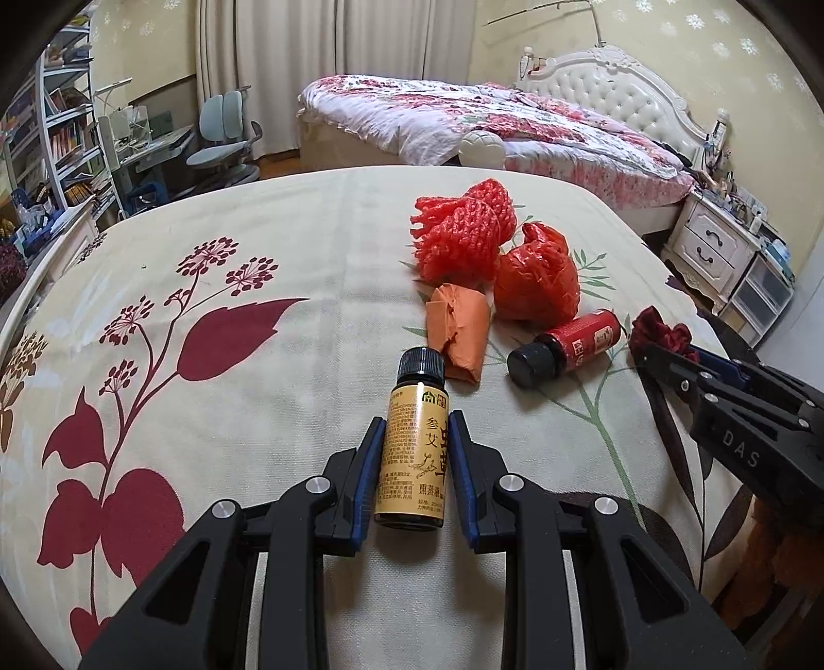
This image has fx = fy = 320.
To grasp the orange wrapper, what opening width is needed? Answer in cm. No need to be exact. around 3 centimeters
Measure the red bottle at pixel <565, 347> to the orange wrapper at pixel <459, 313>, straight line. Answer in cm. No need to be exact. around 5 centimeters
